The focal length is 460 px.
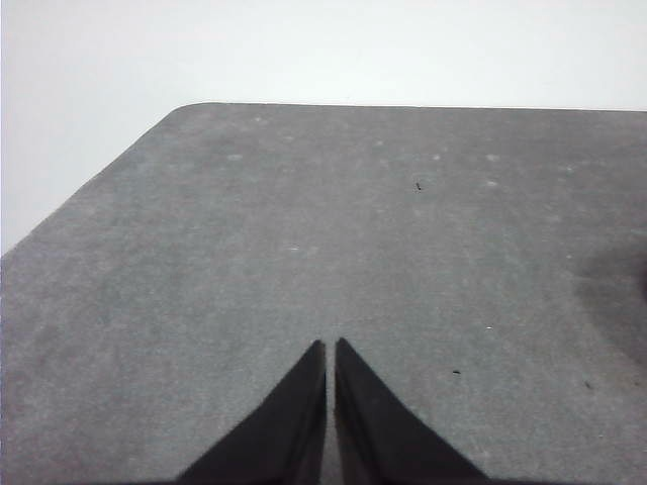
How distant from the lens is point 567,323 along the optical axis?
0.30 meters

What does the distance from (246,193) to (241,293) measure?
15.6cm

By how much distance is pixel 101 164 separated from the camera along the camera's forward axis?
0.75 m

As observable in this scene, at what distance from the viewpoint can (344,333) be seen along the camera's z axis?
0.958 ft

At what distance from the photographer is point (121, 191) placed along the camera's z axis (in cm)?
45.5

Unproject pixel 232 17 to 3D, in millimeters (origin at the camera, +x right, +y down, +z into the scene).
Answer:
(-136, -310, 634)

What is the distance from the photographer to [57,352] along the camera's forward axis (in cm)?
27.8

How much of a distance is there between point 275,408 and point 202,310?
236mm

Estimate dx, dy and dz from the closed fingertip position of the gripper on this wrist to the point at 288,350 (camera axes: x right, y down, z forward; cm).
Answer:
(-2.7, 3.6, 15.7)

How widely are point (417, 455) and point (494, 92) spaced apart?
69.5cm

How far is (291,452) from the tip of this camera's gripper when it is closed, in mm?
50

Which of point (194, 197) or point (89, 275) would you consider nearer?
point (89, 275)

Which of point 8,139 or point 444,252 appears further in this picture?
point 8,139

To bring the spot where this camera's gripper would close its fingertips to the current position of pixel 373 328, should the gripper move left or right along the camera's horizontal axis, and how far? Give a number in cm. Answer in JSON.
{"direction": "right", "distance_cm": 2.6}

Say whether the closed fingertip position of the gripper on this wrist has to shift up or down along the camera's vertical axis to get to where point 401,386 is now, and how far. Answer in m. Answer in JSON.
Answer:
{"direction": "down", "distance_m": 0.051}

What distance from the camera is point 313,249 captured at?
14.66 inches

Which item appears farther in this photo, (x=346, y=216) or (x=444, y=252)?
(x=346, y=216)

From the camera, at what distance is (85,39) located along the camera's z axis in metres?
0.65

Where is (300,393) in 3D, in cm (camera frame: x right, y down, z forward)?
(-0.6, 3.0, 9.2)

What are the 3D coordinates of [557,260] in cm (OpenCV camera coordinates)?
(17.7, 1.3, 36.1)

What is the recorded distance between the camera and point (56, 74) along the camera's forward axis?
2.216 feet

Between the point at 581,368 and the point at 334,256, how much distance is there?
0.602 feet

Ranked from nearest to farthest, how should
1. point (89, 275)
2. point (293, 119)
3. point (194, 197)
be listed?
point (89, 275)
point (194, 197)
point (293, 119)

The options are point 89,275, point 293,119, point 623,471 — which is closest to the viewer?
point 623,471

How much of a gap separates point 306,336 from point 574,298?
190 millimetres

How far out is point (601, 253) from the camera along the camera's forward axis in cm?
37.0

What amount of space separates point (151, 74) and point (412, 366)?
1.983 feet
